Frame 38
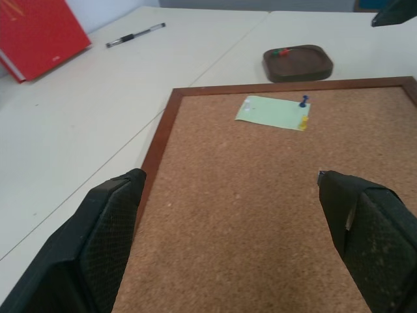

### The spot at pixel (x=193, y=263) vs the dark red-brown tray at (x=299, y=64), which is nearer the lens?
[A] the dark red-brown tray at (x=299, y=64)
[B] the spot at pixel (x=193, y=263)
B

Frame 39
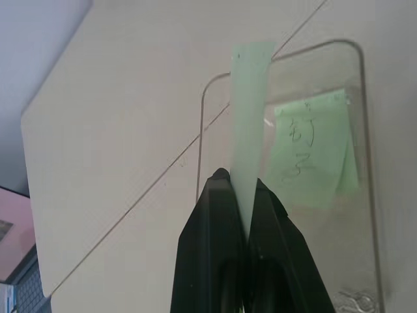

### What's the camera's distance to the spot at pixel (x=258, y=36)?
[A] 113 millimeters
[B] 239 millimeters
B

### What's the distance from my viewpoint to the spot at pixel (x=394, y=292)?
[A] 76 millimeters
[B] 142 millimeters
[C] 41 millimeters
B

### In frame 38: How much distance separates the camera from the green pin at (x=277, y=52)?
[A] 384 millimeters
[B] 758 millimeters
A

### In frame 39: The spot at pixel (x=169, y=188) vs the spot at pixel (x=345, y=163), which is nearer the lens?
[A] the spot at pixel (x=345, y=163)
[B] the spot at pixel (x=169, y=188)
A

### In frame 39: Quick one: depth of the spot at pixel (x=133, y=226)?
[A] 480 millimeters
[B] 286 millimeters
B

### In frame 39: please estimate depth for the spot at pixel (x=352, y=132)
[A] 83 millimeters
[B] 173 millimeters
B

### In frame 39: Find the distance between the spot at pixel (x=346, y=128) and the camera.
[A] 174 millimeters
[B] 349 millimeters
A

